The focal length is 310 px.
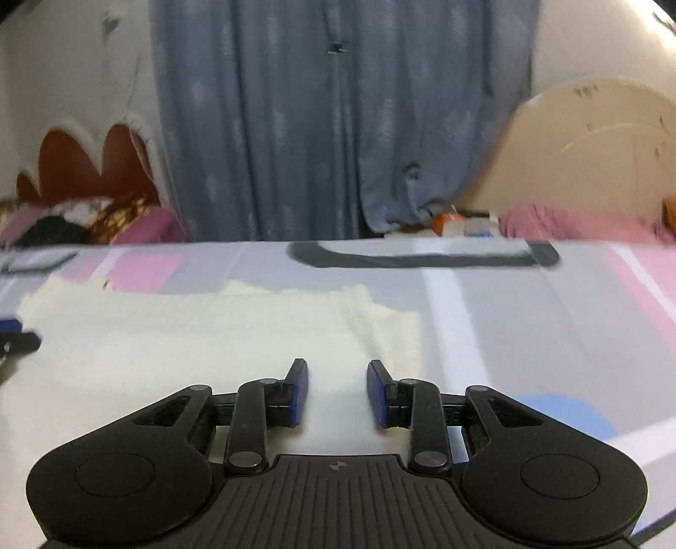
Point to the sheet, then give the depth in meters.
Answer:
(527, 320), 0.187 meters

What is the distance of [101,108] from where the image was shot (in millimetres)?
893

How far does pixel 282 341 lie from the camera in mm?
165

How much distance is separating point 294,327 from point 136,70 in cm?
135.9

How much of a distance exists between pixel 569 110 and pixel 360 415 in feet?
4.017

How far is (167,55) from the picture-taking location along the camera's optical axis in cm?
75.0

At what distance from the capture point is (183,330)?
17.2cm

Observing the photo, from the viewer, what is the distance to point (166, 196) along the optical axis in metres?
1.139

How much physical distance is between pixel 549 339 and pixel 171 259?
1.067ft

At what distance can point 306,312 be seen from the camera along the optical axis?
0.184 m

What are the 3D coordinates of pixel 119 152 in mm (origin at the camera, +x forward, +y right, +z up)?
(1004, -937, 598)

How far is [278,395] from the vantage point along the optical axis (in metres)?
0.098

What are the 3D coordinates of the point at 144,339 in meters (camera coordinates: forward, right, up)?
(0.165, -0.119, -0.028)

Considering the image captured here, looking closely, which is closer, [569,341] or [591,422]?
[591,422]

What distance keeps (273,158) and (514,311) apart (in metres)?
0.996

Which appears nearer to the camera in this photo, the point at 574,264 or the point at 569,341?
the point at 569,341

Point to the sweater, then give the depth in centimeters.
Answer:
(190, 338), 16.7 centimeters

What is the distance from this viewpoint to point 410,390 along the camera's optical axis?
3.78 inches

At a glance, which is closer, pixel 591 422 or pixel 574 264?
pixel 591 422
